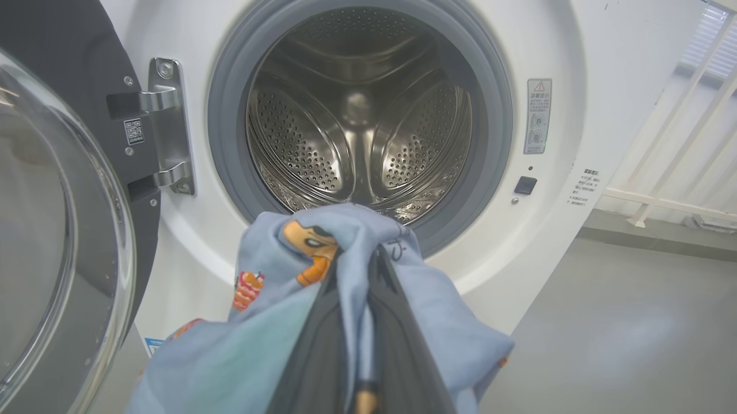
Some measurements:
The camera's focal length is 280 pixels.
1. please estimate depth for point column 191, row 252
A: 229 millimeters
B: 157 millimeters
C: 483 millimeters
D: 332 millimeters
D
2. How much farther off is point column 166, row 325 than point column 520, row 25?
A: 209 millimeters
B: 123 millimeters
B
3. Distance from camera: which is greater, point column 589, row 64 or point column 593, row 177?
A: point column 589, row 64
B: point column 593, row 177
B
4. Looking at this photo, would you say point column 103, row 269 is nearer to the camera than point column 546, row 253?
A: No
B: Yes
B
